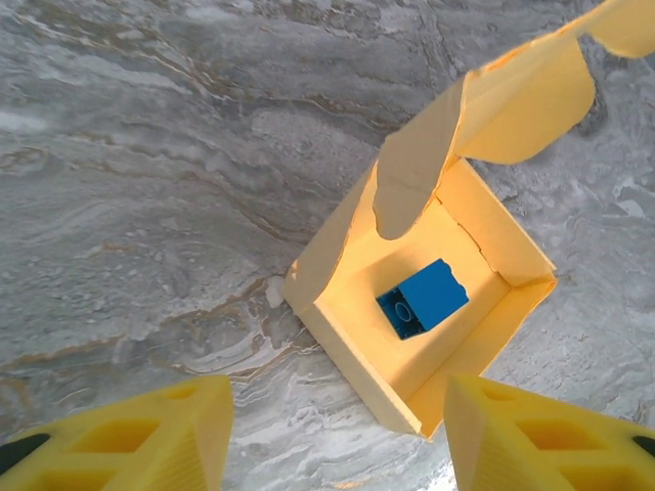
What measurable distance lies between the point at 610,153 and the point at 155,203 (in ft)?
1.435

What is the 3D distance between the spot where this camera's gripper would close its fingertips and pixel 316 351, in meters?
0.147

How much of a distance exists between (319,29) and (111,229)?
23.6 centimetres

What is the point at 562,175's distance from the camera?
0.374 metres

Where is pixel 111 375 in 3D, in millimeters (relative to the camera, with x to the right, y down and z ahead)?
(-110, 64, 197)

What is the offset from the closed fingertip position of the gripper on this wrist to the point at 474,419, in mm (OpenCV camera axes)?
(25, -3, -18)

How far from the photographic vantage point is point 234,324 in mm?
226

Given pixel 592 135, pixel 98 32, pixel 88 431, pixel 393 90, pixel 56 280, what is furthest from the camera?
pixel 592 135

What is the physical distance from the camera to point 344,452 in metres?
0.221

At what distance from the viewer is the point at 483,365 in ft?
0.761

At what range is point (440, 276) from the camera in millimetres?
244

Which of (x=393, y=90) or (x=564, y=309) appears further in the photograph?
(x=393, y=90)

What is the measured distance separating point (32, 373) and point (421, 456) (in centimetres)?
20.9

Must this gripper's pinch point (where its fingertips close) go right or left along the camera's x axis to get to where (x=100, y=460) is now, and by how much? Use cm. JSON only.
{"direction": "left", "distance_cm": 3.5}

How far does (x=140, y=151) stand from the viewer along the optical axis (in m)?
0.245

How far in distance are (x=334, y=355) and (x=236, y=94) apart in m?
0.191

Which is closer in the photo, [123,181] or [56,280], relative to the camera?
[56,280]

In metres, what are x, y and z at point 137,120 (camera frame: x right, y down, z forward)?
(-0.123, -0.079, 0.251)

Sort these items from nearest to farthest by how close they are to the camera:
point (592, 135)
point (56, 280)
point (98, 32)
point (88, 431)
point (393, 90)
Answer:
point (88, 431)
point (56, 280)
point (98, 32)
point (393, 90)
point (592, 135)

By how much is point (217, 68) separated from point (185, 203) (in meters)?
0.111

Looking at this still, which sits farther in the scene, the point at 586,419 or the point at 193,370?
the point at 193,370

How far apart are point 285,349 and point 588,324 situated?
24.6 centimetres

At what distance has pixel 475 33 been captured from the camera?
41.1cm

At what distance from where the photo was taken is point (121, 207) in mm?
229

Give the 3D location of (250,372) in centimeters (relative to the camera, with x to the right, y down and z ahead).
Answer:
(-4.5, 7.0, 22.0)

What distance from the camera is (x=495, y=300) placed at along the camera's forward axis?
29.0cm

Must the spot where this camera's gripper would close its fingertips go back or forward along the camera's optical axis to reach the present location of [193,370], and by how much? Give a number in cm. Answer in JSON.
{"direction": "forward", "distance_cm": 11.8}
